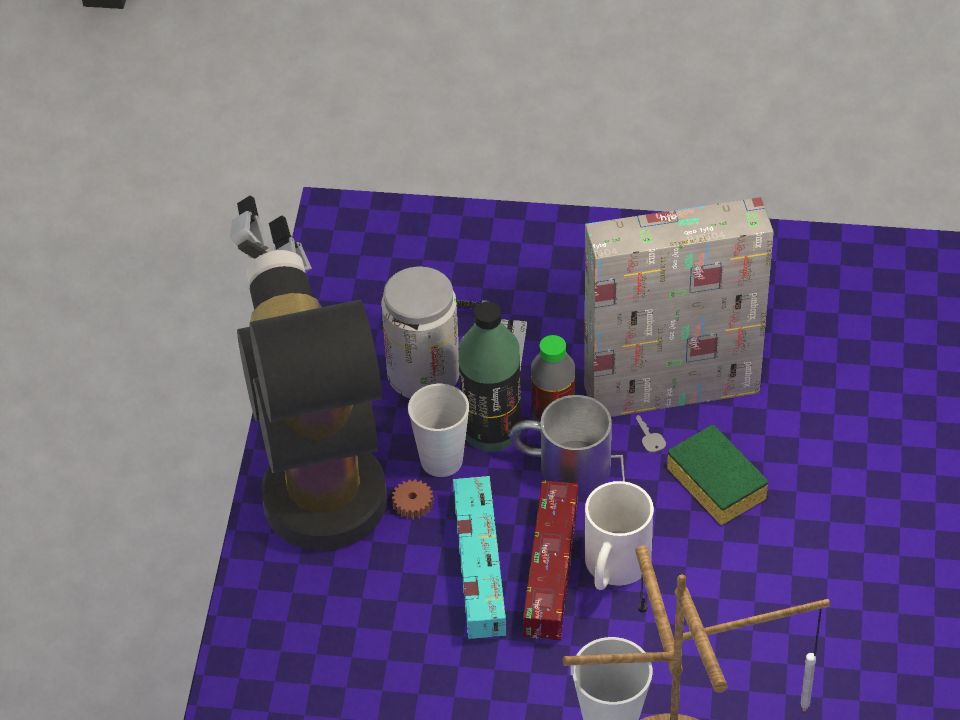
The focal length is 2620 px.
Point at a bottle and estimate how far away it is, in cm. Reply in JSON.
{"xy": [551, 375], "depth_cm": 299.2}
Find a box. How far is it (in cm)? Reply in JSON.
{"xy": [479, 558], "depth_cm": 290.5}
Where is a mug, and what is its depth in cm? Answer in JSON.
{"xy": [571, 442], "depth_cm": 304.7}
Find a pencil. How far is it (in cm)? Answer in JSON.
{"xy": [808, 681], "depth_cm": 266.9}
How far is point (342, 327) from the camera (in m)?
2.682
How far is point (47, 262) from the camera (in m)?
4.323
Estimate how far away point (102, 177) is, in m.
4.447
